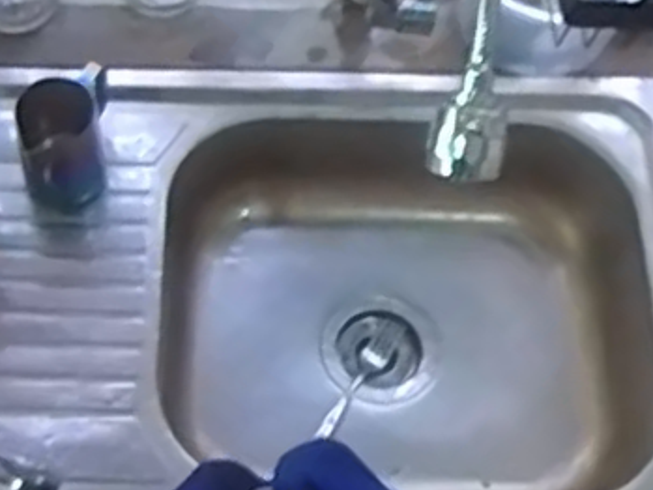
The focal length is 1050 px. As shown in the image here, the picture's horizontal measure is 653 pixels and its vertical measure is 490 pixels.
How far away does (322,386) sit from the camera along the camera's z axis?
0.97m

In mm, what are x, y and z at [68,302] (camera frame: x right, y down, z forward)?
(-220, 48, 872)

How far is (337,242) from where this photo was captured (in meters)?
1.08

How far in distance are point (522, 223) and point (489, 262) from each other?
0.188ft

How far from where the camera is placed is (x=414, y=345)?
3.316 feet

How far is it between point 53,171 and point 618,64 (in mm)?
515

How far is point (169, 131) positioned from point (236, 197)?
98mm

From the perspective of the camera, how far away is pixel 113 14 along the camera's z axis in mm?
995

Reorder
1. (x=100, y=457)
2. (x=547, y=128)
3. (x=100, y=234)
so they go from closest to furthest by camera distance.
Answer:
1. (x=100, y=457)
2. (x=100, y=234)
3. (x=547, y=128)

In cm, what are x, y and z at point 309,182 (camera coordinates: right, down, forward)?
(-1.8, -6.1, 103.1)

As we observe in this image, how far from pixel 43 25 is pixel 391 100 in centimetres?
33.5

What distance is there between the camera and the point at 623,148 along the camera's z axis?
994mm

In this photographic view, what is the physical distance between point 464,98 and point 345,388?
14.49 inches

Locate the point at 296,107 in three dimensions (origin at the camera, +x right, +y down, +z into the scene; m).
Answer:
(-0.029, -0.126, 0.977)

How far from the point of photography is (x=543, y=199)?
3.388 feet

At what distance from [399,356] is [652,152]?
285mm

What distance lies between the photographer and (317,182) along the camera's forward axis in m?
1.03

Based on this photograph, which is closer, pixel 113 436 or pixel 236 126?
pixel 113 436

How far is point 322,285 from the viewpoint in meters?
1.06

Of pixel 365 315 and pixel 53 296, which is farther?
pixel 365 315

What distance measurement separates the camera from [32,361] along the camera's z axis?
0.84 meters

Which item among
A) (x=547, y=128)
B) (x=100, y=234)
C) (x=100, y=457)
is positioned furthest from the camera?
(x=547, y=128)

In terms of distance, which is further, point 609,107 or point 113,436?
point 609,107
